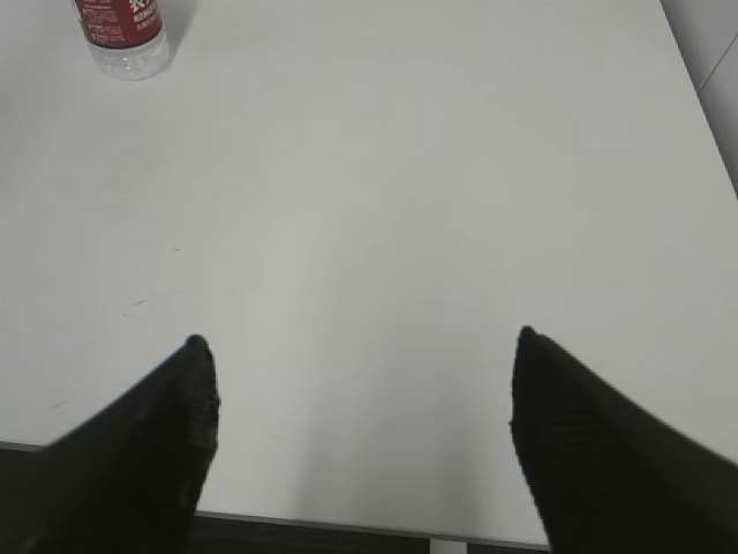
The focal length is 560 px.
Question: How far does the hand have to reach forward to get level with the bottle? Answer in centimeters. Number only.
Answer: 39.0

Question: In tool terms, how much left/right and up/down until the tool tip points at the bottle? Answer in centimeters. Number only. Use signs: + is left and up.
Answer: 18.4, 5.0

